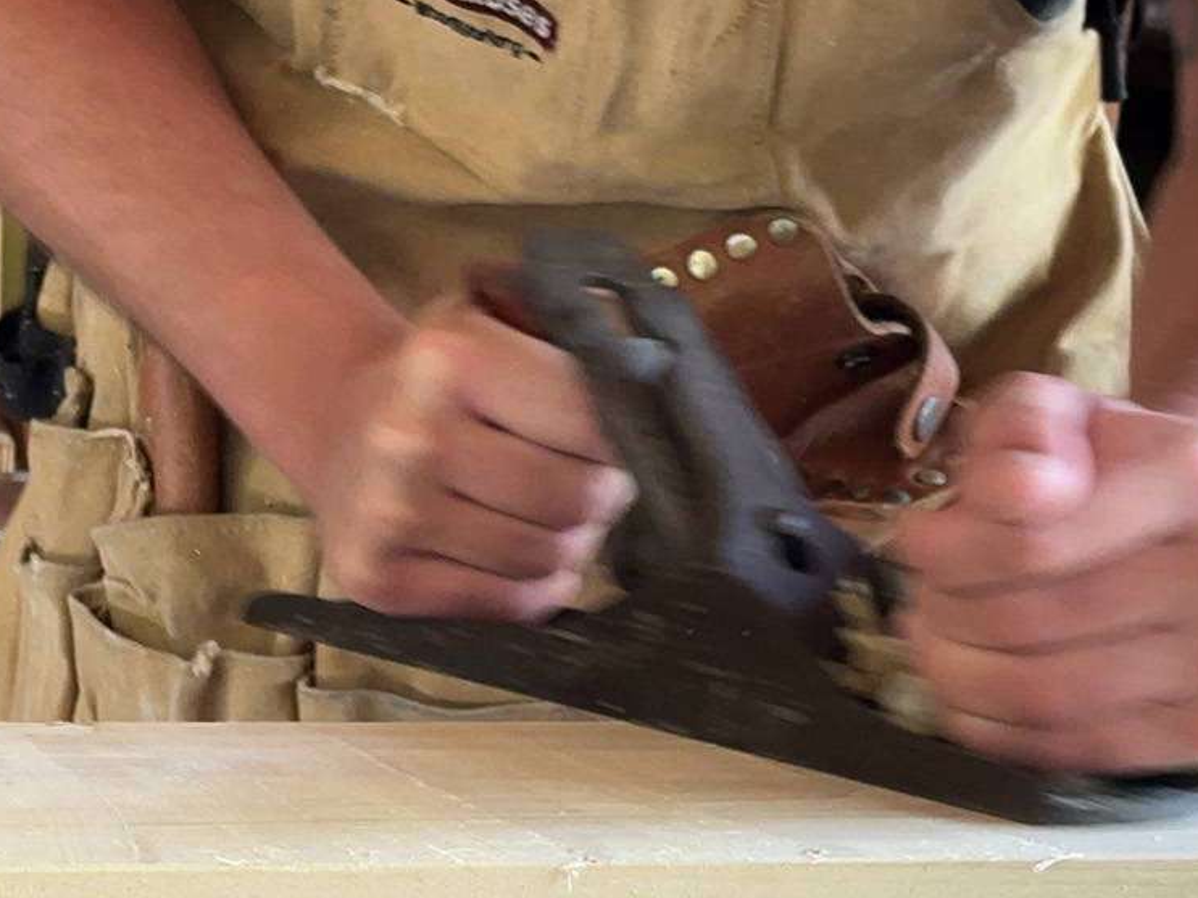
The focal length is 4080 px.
Measured in 3D, the distance from the hand plane at 708,574 to the leather tool pouch at 813,355 is 11.2 cm.
The hand plane at 708,574 has a depth from the camera of 115.7 cm.
The z-distance from the camera to the leather tool pouch at 813,355 is 123.7 cm.
